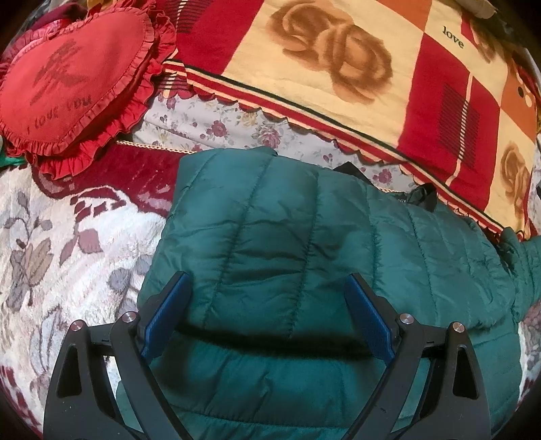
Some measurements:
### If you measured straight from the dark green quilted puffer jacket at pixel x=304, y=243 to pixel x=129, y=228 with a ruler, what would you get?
6.8 inches or so.

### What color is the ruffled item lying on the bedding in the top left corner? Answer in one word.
Red

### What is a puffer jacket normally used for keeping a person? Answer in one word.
Warm

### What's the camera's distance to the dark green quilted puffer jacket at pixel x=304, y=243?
Depth: 5.1 inches.

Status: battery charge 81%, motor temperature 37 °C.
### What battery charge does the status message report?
The battery charge is 81%.

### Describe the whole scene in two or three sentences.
A dark green puffer jacket lies folded over on fabric with a floral pattern. Behind it is a red, orange and cream patterned cloth, and a red ruffled cushion-like item sits in the top left corner. Black gripper fingers reach in from the bottom edge of the photo.

